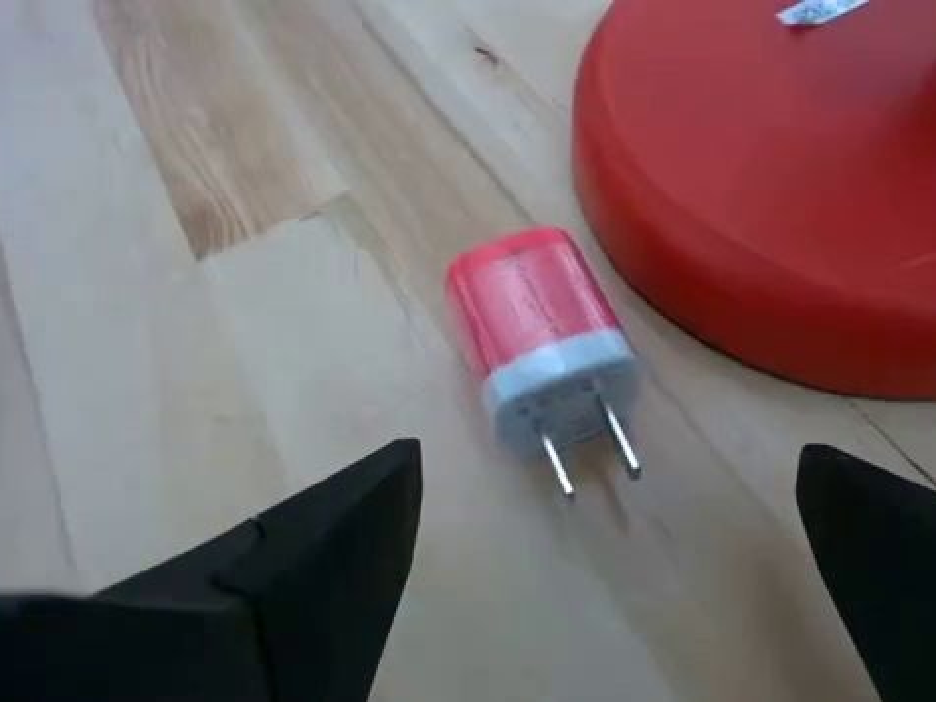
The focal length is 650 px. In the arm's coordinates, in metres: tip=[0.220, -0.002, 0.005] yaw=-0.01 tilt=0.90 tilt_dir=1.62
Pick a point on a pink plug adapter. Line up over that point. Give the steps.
Pink plug adapter: pixel (541, 331)
Going straight down, the gripper lands at: (614, 512)
Offset right in the picture ≈ -0.012 m
Offset up in the picture ≈ 0.023 m
Picture right, in the arm's axes = (cos(yaw), sin(yaw)) = (cos(-0.01), sin(-0.01)) = (1.000, -0.010)
Picture up, in the arm's axes = (-sin(yaw), cos(yaw)) = (0.010, 1.000)
Move = offset right × picture right + offset up × picture up = -0.012 × (1.000, -0.010) + 0.023 × (0.010, 1.000) = (-0.012, 0.023) m
Goal = tip + move = (0.220, -0.002) + (-0.012, 0.023) = (0.208, 0.021) m
Length of the move = √((-0.012)² + 0.023²) = 0.026 m
Lined up to begin with (within 0.02 m)? 0.026 ≥ 0.02, so no
